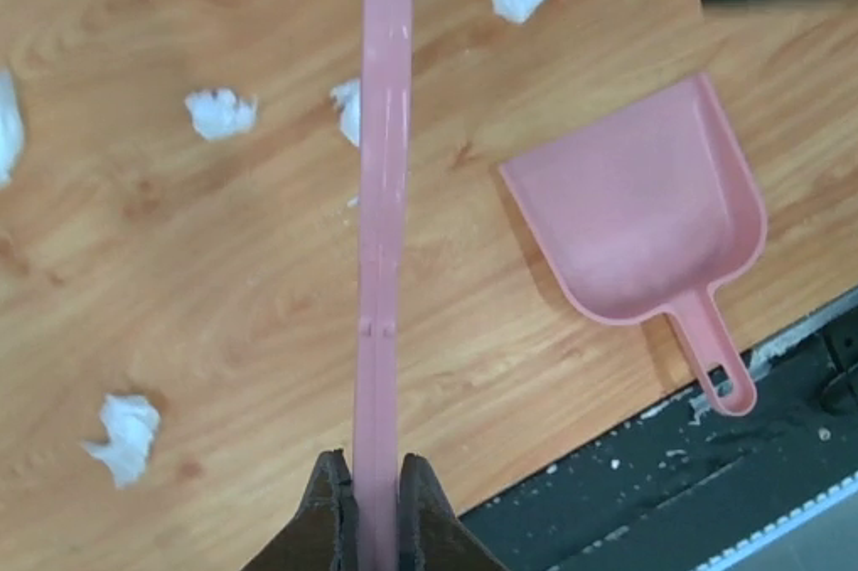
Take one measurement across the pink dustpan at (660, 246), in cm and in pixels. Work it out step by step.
Actual size ≈ 20.5 cm
Edge pixels: (602, 120), (738, 415)
Apparent size = √((738 − 602)² + (415 − 120)²) = 325 px
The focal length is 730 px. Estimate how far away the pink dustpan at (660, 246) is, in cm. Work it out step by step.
Depth = focal length × actual size ÷ apparent size = 730 × 20.5 ÷ 325 = 46.0 cm
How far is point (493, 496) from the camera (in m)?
0.489
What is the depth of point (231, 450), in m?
0.464
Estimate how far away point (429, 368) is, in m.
0.471
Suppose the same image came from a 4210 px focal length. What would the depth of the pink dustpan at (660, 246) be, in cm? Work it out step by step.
Depth = focal length × actual size ÷ apparent size = 4210 × 20.5 ÷ 325 = 265.6 cm
